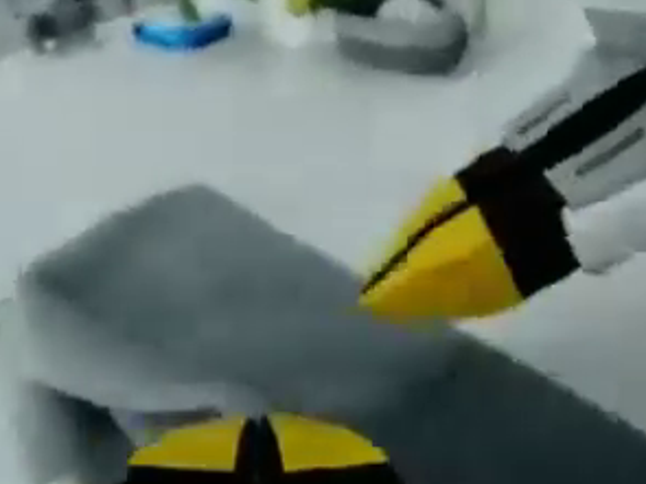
Out of the spot at pixel (220,75) and the spot at pixel (154,296), which is closer in? spot at pixel (154,296)
How far away from the viewer does the spot at pixel (237,110) sit, in inches? Digits only. 17.5
Depth estimate for the spot at pixel (272,121), please. Measure in inches. Digits only. 16.5
Next: the spot at pixel (579,327) or the spot at pixel (36,55), which is closer to the camera? spot at pixel (579,327)
how far is it the spot at pixel (375,101) to the spot at pixel (237,110)
Measure in inches. Digits only. 5.4
